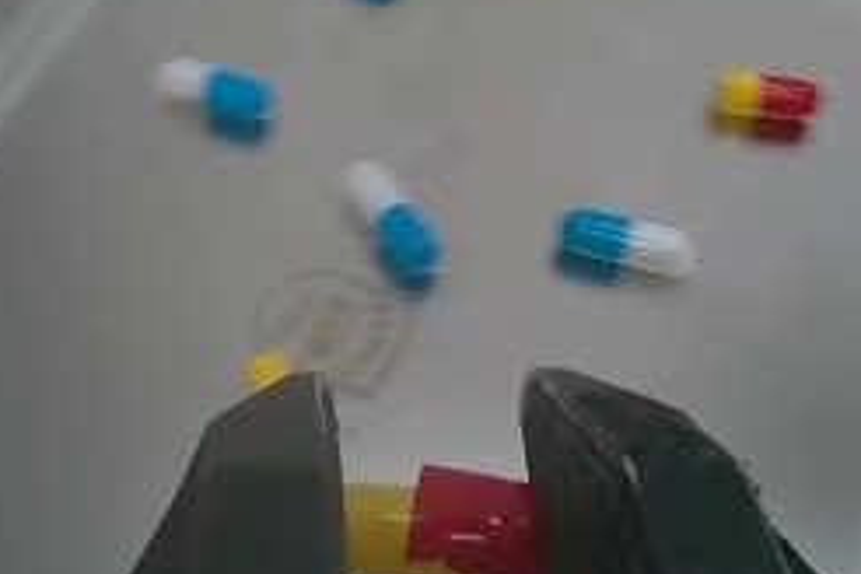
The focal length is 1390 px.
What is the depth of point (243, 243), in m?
0.221
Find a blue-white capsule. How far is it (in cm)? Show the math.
Pixel: (603, 243)
Opposite edges: (560, 239), (690, 246)
Size in the image = sqrt((690 - 560)^2 + (246 - 239)^2) = 130 px
Actual size: about 2.0 cm
Depth = focal length * actual size / size in the image = 1390 * 2.0 / 130 = 21.4 cm
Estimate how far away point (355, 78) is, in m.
0.243
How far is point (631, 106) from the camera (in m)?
0.238
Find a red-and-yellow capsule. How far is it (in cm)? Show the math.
Pixel: (750, 92)
Opposite edges: (715, 92), (820, 92)
Size in the image = 820 - 715 = 105 px
Actual size: about 1.7 cm
Depth = focal length * actual size / size in the image = 1390 * 1.7 / 105 = 22.5 cm
